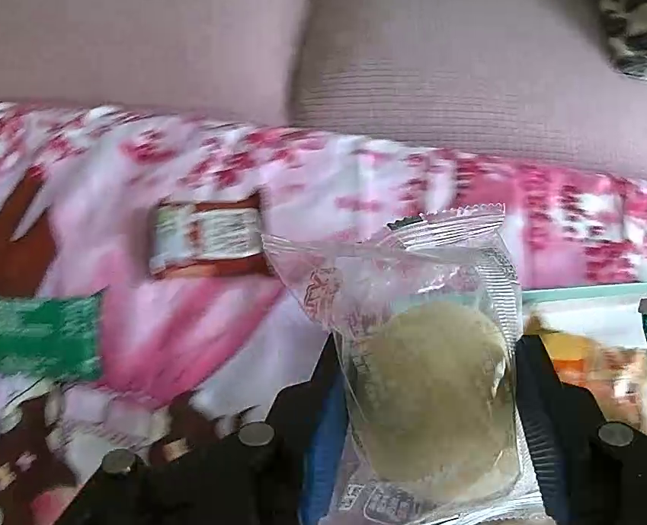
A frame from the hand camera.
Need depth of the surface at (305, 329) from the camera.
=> about 0.278 meters
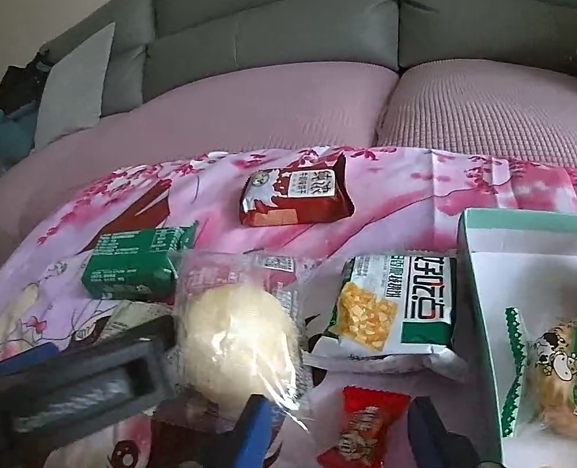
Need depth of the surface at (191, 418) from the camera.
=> about 0.145 meters
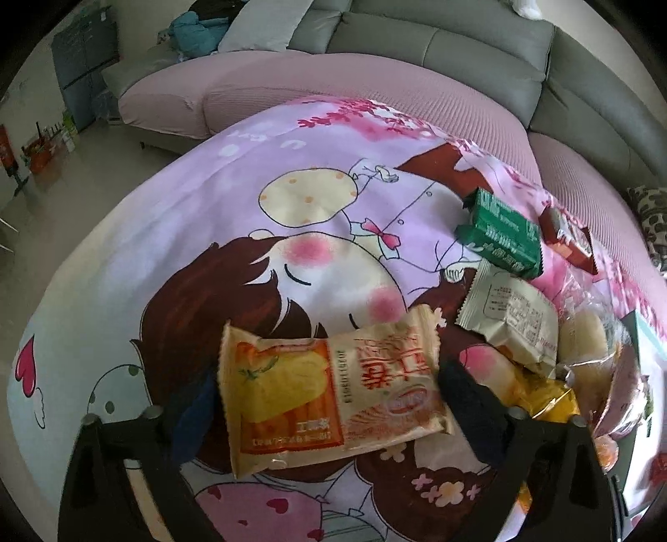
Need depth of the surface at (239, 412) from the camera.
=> about 0.084 meters
